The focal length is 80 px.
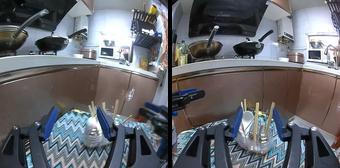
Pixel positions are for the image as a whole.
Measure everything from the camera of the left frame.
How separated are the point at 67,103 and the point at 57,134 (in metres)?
0.245

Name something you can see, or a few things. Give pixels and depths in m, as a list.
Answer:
- blurred holder [94,134]: 0.226 m

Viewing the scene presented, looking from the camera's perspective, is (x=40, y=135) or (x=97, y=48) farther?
(x=97, y=48)

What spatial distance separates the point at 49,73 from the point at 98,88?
0.909 m

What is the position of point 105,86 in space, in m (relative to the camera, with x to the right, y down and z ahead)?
(0.303, 0.042, 1.104)

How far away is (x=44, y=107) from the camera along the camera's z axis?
0.334m

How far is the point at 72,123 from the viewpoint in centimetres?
39.1

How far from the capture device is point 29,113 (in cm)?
25.5

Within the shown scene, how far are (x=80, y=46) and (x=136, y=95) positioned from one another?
1.399 metres

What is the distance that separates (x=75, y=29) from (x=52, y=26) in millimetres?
587

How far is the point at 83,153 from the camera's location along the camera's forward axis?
22.5cm

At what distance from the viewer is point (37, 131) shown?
5.9cm

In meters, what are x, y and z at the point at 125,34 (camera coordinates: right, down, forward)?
(0.874, -1.011, 1.247)

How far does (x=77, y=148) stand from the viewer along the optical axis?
0.249 meters

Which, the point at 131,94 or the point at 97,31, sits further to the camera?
the point at 97,31

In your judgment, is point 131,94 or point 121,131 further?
point 131,94

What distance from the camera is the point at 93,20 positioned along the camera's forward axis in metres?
1.395

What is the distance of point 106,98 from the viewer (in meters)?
1.136
